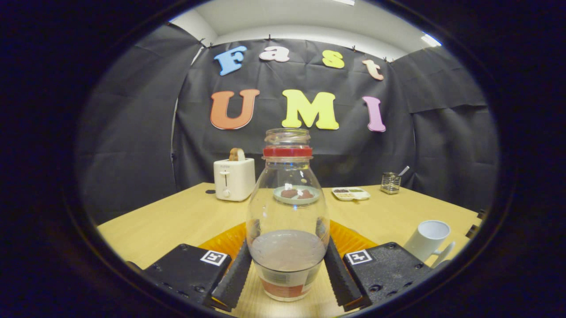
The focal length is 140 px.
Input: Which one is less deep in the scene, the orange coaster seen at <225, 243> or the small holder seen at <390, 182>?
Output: orange coaster
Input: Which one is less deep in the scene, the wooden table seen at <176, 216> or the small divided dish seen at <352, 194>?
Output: wooden table
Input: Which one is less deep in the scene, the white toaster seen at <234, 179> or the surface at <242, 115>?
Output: white toaster seen at <234, 179>
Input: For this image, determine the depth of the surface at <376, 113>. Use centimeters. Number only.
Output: 82.6
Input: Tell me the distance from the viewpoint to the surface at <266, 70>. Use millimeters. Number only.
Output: 775
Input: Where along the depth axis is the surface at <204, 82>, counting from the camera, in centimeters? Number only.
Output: 71.9
